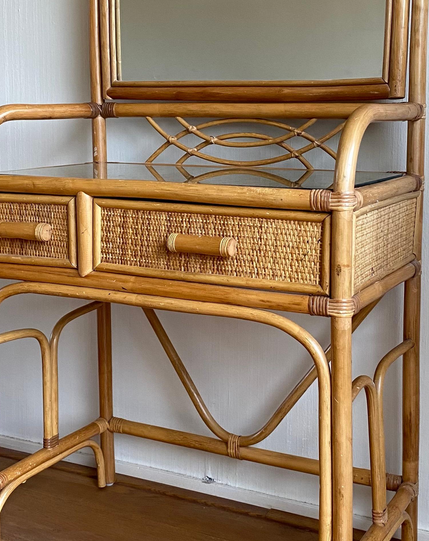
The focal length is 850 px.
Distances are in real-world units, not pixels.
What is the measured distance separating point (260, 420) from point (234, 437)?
0.37ft

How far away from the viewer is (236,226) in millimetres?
1318

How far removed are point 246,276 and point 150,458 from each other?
2.91 feet

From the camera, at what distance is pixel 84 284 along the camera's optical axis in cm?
149

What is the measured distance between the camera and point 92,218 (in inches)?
57.4

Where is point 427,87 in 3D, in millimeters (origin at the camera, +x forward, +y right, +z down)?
(1626, 411, -355)

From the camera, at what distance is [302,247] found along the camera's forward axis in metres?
1.27

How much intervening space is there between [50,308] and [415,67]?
3.58ft

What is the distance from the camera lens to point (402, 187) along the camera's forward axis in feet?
4.86

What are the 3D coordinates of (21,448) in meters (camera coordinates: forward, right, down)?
(2.25, -0.51, 0.47)

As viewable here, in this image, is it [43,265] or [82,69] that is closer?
[43,265]

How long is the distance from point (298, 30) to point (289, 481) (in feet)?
3.19

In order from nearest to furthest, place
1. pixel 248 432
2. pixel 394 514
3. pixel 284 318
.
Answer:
1. pixel 284 318
2. pixel 394 514
3. pixel 248 432

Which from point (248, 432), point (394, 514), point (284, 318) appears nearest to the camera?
point (284, 318)

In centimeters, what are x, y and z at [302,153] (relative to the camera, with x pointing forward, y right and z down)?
(169, 18, -23)

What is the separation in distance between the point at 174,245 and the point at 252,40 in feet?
1.83

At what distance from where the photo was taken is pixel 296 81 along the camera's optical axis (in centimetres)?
165

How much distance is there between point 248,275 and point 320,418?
0.80ft

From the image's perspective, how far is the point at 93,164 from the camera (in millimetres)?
1809

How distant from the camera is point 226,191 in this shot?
132 cm

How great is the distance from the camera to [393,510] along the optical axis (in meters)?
1.61

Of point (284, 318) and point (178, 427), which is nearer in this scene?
point (284, 318)

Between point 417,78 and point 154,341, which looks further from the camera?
point 154,341
